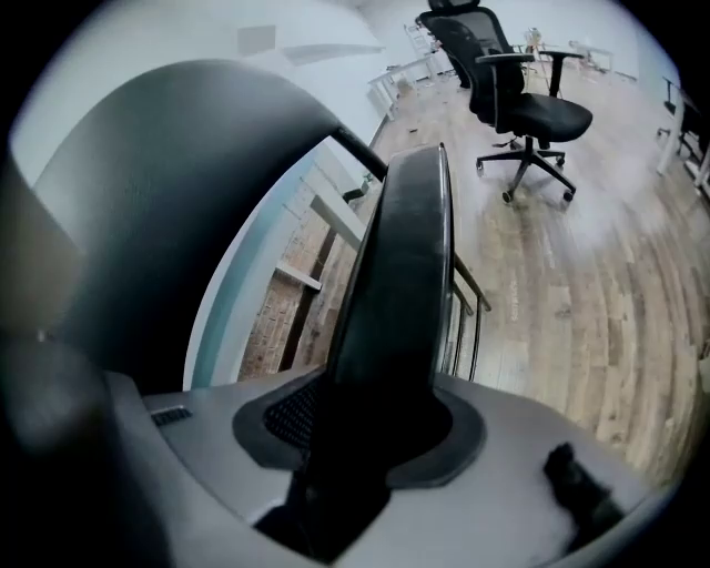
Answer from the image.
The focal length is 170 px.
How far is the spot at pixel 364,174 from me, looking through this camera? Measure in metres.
about 1.41 m
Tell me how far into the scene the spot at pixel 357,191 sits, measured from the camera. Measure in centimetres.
about 150 cm
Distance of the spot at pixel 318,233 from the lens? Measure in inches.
about 60 in
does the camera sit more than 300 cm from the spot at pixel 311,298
no
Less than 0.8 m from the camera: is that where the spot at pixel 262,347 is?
no
